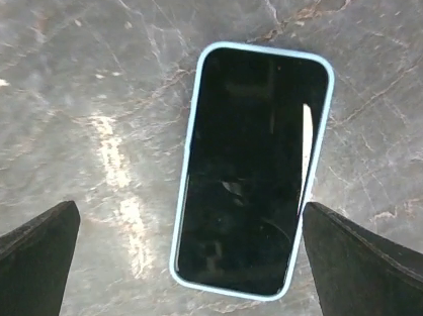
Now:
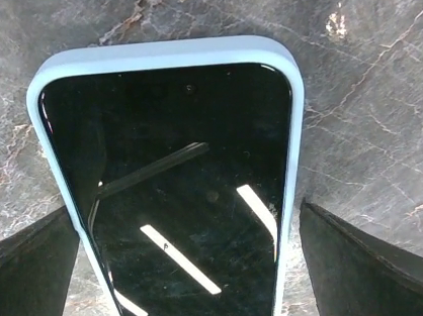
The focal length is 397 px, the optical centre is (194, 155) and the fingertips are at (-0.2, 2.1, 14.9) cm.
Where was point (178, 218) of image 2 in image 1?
[249, 157]
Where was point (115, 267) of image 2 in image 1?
[193, 190]
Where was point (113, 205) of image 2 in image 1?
[214, 136]
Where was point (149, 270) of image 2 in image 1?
[214, 197]
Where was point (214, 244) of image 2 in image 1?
[264, 183]
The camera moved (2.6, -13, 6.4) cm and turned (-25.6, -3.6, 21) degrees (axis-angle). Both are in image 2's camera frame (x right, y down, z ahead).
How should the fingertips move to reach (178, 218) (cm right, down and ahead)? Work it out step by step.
Same point in image 1: (249, 157)
Lens distortion: small
Without the rotation = (249, 157) rotated by (25.6, 3.6, -21) degrees = (244, -58)
Shift in y = -58 - 218 = -276 px
Pixels from centre = -58 - 155 = -213 px
Depth = (focal length · move down - pixels from centre · move ahead) / shift = (397 · (-13) - (-213) · 6.4) / (-276) = (-5161 - (-1363.2)) / (-276) = -3797.8 / (-276) = 13.8 cm
Right of the camera = (x - centre x) · depth / focal length = (178 - 194) · 13.8 / 397 = -0.6 cm
Down from the camera = (y - centre y) · depth / focal length = (218 - 155) · 13.8 / 397 = 2.2 cm
From the fingertips = (right, down, depth) - fingertips = (-0.6, 2.2, 13.8) - (-0.2, 2.1, 14.9) = (-0.4, 0.1, -1.1) cm
Between the fingers? yes
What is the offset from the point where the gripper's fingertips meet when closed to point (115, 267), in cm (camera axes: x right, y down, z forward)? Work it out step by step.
Same point in image 1: (193, 190)
Lens distortion: small
Without the rotation = (193, 190) rotated by (25.6, 3.6, -21) degrees = (198, 3)
Shift in y = 3 - 267 = -264 px
Pixels from centre = 3 - 155 = -152 px
Depth = (focal length · move down - pixels from centre · move ahead) / shift = (397 · (-13) - (-152) · 6.4) / (-264) = (-5161 - (-972.8)) / (-264) = -4188.2 / (-264) = 15.9 cm
Right of the camera = (x - centre x) · depth / focal length = (115 - 194) · 15.9 / 397 = -3.2 cm
Down from the camera = (y - centre y) · depth / focal length = (267 - 155) · 15.9 / 397 = 4.5 cm
From the fingertips = (right, down, depth) - fingertips = (-3.2, 4.5, 15.9) - (-0.2, 2.1, 14.9) = (-3.0, 2.4, 1.0) cm
Between the fingers? no
